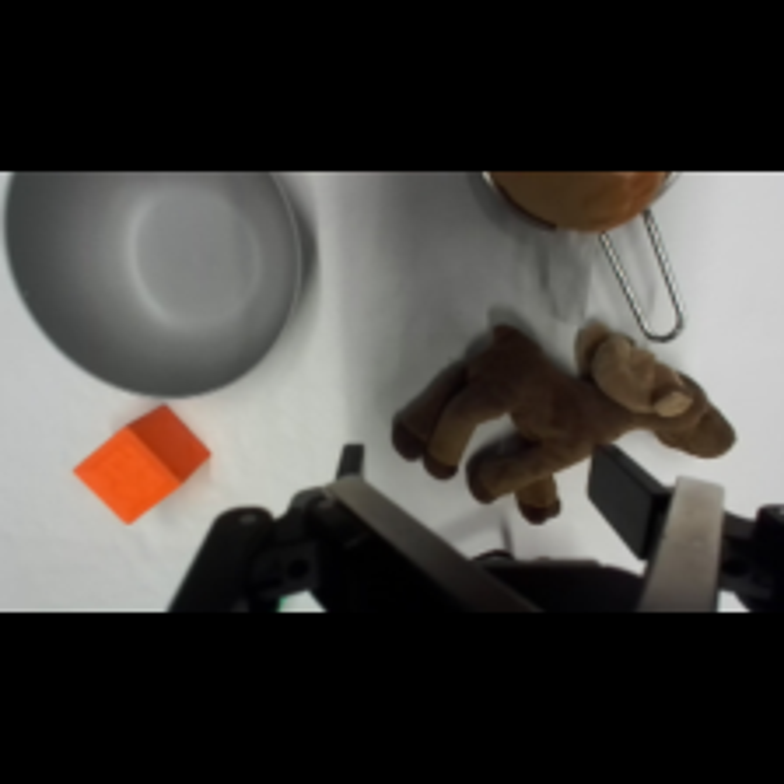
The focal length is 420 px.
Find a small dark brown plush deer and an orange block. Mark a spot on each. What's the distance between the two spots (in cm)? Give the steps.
Small dark brown plush deer: at (558, 418), depth ≈ 28.4 cm
Orange block: at (152, 456), depth ≈ 29.1 cm
Difference in the image plane ≈ 27.8 cm
Depth difference = 29.1 - 28.4 = 0.7 cm
Distance = √(difference in the image plane² + depth difference²) = √(27.8² + 0.7²) = 27.8 cm
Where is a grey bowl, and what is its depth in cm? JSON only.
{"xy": [155, 285], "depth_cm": 30.6}
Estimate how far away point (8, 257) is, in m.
0.247
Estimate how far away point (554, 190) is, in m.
0.222
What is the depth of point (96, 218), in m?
0.280
